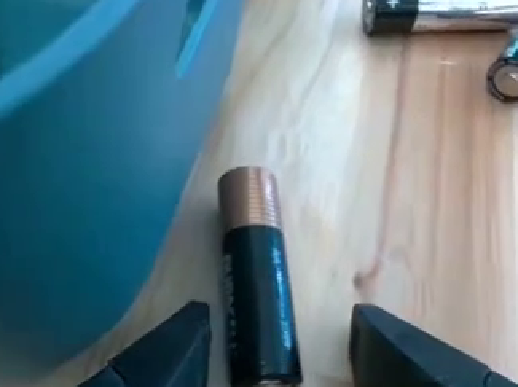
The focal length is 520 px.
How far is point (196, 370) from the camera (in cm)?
8.7
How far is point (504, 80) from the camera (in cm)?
14.4
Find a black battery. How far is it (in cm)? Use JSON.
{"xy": [517, 74], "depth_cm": 14.2}
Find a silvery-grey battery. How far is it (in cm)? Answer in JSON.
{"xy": [429, 5], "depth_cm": 15.2}
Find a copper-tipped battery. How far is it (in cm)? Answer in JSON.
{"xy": [266, 376], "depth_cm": 9.8}
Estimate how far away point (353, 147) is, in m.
0.14
